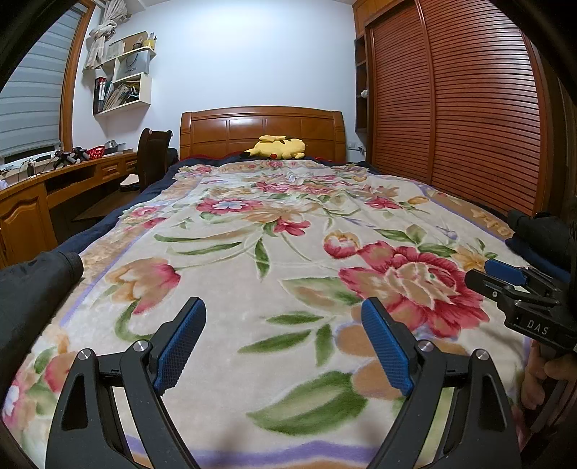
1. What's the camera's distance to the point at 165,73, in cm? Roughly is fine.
~134cm
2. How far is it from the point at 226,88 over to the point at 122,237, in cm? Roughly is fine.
~169cm
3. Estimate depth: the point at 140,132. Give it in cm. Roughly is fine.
~153cm
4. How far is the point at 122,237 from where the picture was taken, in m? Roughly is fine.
~0.45m
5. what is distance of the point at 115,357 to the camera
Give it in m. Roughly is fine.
~0.06m
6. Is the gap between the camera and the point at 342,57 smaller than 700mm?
No
